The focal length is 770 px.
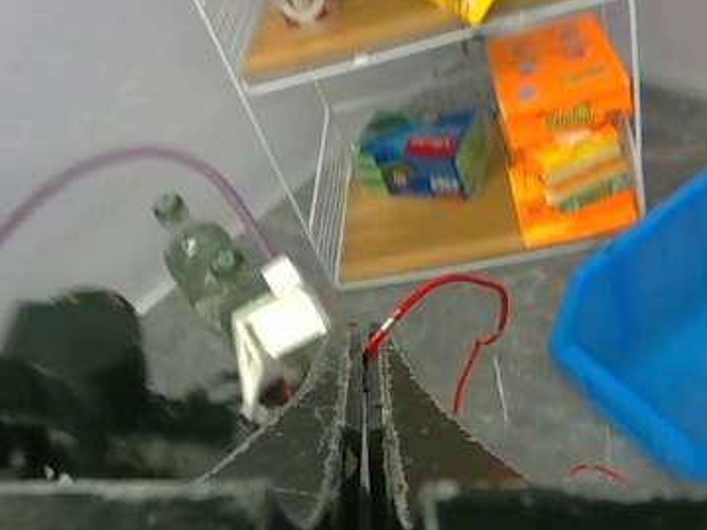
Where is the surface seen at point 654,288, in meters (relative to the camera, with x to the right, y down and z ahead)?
(0.233, 0.018, 0.587)

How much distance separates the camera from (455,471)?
0.082 metres

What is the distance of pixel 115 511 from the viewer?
3.5cm

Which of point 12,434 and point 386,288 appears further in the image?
point 386,288

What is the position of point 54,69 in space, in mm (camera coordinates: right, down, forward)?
(-287, -187, 740)

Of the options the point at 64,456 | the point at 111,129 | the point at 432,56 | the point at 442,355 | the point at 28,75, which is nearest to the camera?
the point at 64,456

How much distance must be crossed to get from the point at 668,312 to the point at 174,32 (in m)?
0.551

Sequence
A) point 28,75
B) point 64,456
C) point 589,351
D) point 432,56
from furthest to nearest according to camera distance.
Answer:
point 432,56 → point 28,75 → point 589,351 → point 64,456

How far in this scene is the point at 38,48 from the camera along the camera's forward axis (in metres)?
0.721

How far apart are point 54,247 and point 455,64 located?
1.755ft

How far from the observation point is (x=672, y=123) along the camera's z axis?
772 mm

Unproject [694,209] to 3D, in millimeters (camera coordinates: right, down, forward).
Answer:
(254, -41, 565)

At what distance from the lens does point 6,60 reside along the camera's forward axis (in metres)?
0.709

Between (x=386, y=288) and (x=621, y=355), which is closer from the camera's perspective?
(x=621, y=355)

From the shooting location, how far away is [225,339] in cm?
76.8

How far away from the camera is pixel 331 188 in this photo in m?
0.877

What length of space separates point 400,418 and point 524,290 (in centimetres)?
60.9

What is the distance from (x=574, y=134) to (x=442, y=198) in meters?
0.175

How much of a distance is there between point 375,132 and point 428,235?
120 mm

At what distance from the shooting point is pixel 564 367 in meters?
0.575

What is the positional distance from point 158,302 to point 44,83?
0.823ft

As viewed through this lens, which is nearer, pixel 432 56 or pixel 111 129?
pixel 111 129

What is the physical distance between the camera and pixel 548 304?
669 millimetres
